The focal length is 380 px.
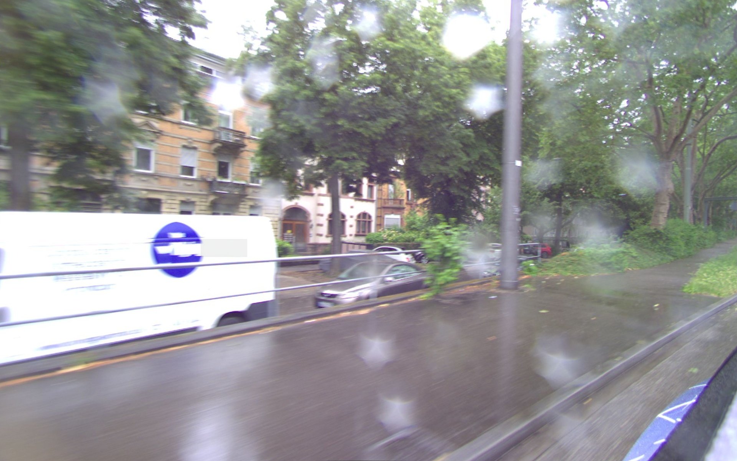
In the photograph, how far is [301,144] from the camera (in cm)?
1962

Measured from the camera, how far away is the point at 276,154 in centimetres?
1561

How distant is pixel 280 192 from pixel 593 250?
14763 mm

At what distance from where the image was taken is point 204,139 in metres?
26.0

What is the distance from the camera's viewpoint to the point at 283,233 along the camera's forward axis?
3125cm

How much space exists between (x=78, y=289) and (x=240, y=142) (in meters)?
24.5

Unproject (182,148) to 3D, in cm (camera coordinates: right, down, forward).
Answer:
(-1240, -526, 2519)

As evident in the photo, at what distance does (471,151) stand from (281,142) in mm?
10495

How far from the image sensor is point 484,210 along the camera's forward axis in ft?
75.6

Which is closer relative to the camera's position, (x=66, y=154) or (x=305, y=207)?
(x=66, y=154)

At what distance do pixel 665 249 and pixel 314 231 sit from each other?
2414 cm

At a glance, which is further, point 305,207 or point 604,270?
point 305,207

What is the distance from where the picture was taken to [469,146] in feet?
68.4

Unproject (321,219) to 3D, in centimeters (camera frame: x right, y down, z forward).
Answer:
(-417, -91, 3341)

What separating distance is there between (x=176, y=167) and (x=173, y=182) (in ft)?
3.14

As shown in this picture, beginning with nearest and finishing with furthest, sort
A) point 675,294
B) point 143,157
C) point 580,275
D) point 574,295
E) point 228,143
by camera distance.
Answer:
1. point 574,295
2. point 675,294
3. point 580,275
4. point 143,157
5. point 228,143

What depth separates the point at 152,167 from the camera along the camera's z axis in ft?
77.9

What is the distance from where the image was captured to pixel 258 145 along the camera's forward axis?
1614 centimetres

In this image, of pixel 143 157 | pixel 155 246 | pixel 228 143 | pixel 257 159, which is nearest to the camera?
pixel 155 246

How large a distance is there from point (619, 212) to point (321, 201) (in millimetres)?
50118

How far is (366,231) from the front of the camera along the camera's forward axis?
3836 centimetres

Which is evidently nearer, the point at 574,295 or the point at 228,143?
the point at 574,295

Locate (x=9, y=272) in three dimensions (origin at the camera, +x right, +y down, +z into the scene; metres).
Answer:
(-4.45, 0.50, 4.68)
